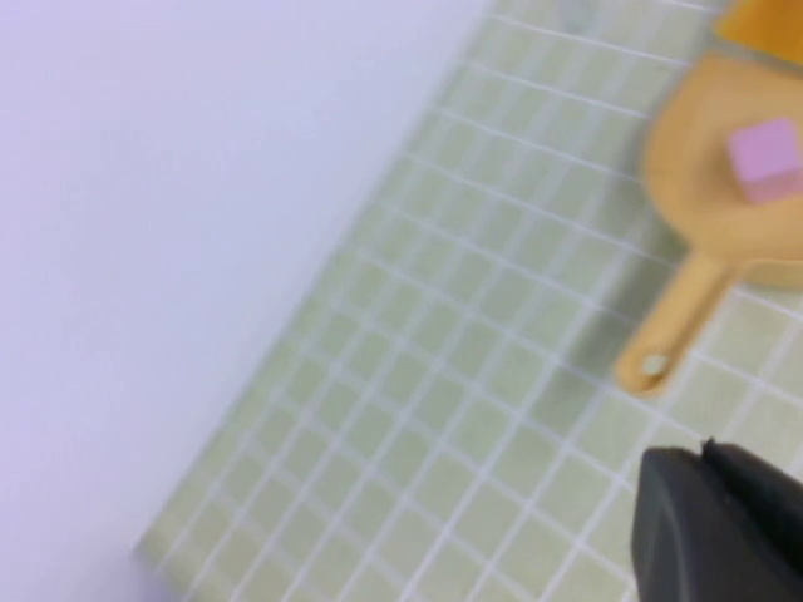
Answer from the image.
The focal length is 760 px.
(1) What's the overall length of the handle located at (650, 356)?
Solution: 103mm.
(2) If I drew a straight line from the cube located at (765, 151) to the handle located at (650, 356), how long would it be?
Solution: 145mm.
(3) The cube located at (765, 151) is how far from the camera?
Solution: 472mm.
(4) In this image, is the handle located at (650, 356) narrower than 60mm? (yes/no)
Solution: Yes.
